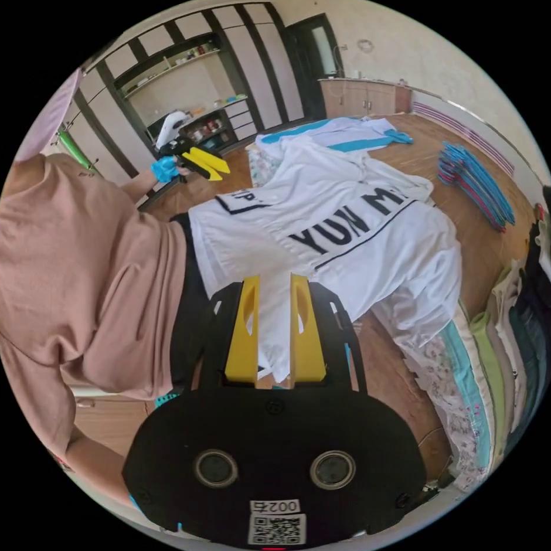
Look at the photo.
<question>Relative to the camera, is the point at (178,288) nearer than the point at (230,140)? (Y/N)</question>
<answer>Y</answer>
<question>From where the camera is, is the point at (187,313) the more distant one compared to the point at (320,369)? (Y/N)</question>
<answer>Y</answer>
<question>Please tell me the depth of the point at (148,247) as seen from the camera. Spell it out.</question>
<answer>three hundred twelve millimetres</answer>
<question>What's the depth of the point at (394,213) in this frame? Spell it out.</question>
<answer>four hundred five millimetres</answer>
<question>what depth is the point at (177,324) at
Spell it out.</question>
<answer>two hundred eighty millimetres</answer>
<question>Tell me the distance between the point at (394,213) and the point at (178,288). Spell it out.</question>
<answer>six hundred nineteen millimetres</answer>
